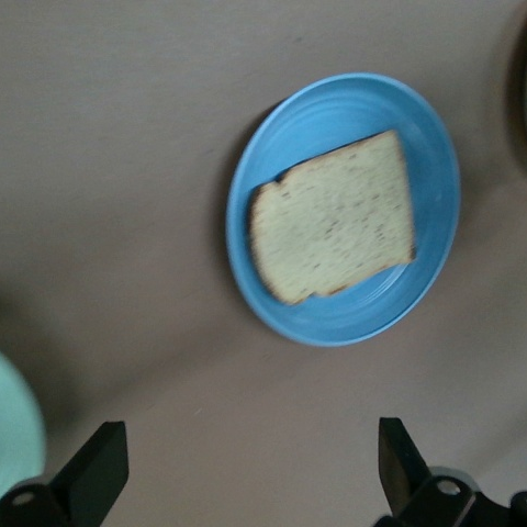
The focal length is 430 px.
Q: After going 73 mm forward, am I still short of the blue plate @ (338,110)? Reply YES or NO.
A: YES
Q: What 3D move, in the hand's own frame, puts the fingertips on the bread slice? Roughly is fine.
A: The bread slice is 45 mm right, 81 mm up and 154 mm forward.
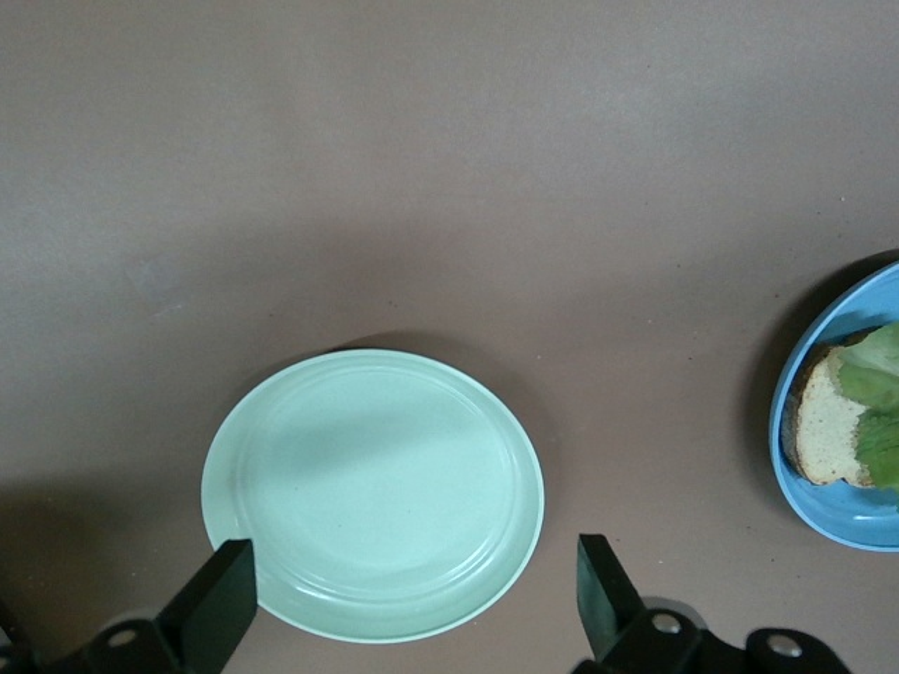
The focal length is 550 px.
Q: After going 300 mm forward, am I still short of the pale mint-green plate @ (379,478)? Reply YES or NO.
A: NO
